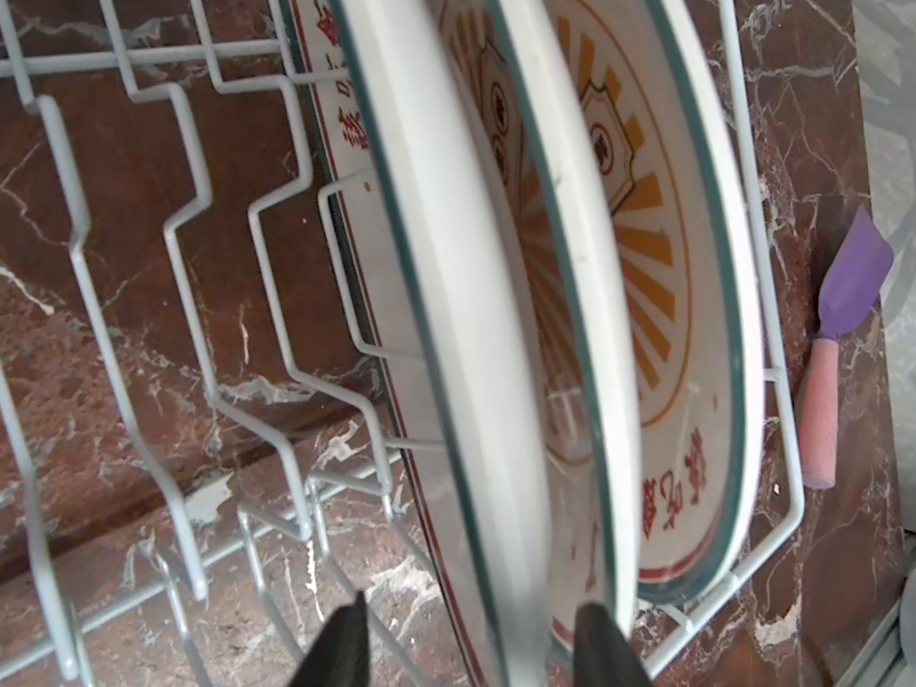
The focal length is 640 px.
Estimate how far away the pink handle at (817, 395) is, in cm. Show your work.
Real span ≈ 10.3 cm
Edge pixels: (817, 338), (817, 489)
Span in the image = 489 - 338 = 151 px
Depth = focal length × real span / span in the image = 640 × 10.3 / 151 = 43.7 cm
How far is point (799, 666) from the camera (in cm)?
47.4
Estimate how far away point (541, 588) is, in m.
0.076
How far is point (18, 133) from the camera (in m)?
0.193
